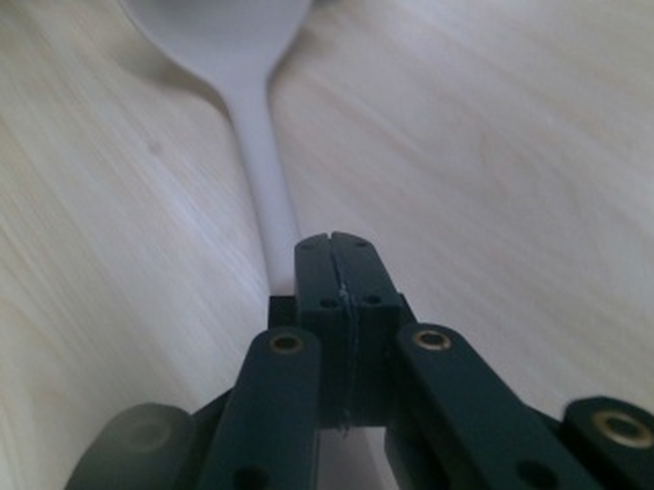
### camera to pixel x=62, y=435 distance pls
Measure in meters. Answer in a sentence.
Measured from the camera, pixel x=62, y=435 is 0.126m away.

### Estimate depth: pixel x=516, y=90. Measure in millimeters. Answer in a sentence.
Pixel x=516, y=90 sits 193mm from the camera.

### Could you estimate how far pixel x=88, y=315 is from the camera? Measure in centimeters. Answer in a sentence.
The distance from the camera to pixel x=88, y=315 is 14.4cm.

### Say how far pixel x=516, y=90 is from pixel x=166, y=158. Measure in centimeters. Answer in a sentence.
Pixel x=516, y=90 and pixel x=166, y=158 are 14.8cm apart.

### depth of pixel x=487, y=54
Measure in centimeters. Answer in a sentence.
Seen from the camera, pixel x=487, y=54 lies at a depth of 20.4cm.

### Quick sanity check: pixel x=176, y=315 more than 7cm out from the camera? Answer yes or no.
yes

